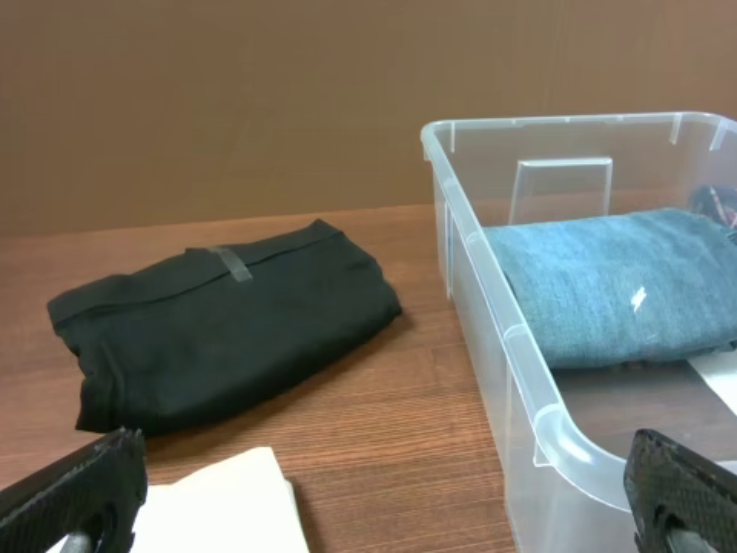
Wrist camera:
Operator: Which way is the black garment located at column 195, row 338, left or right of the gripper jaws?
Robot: left
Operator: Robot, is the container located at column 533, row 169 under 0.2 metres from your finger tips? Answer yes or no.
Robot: no
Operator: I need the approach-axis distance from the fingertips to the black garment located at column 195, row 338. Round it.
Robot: 22 centimetres
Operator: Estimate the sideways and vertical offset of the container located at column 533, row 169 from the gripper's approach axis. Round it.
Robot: 13 centimetres right / 4 centimetres down
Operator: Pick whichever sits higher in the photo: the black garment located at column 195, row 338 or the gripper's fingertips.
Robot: the black garment located at column 195, row 338
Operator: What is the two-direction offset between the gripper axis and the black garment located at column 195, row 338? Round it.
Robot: 13 centimetres left / 12 centimetres down
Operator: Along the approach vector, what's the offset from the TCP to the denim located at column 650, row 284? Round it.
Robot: 24 centimetres
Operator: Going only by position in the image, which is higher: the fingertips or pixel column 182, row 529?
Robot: the fingertips
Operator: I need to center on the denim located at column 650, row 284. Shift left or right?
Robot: right
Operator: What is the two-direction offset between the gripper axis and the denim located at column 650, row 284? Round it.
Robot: 18 centimetres right / 8 centimetres down
